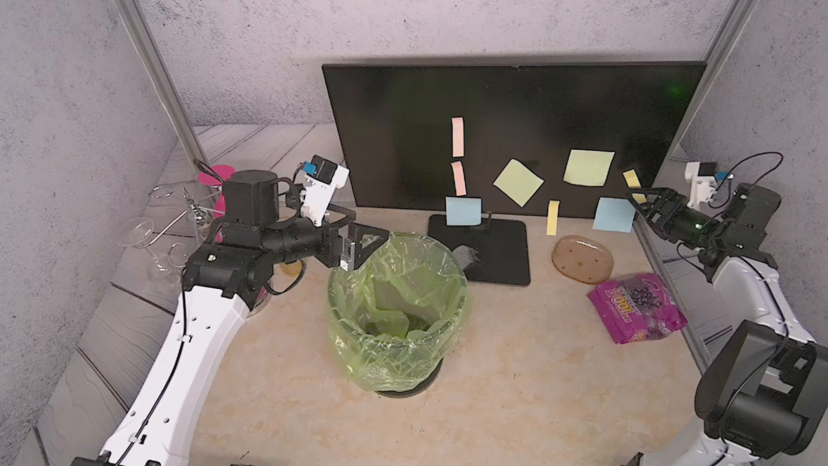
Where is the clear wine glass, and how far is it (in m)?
(139, 230), 0.803 m
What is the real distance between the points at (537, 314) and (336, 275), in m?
0.504
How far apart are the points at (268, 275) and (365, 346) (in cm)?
20.6
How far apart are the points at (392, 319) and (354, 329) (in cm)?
26.1
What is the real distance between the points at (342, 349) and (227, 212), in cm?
31.2
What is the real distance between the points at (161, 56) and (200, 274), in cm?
68.6
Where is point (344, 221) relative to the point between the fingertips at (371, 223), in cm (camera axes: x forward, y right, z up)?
2.5, -4.6, 0.5
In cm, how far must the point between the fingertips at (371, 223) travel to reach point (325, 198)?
10.8
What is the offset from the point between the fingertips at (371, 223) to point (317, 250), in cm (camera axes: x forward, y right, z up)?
-7.3, -7.0, -4.0
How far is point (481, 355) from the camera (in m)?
0.945
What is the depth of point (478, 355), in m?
0.948
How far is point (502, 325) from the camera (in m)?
0.990
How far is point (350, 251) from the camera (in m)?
0.598
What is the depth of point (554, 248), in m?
1.115
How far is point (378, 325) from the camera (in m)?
0.936
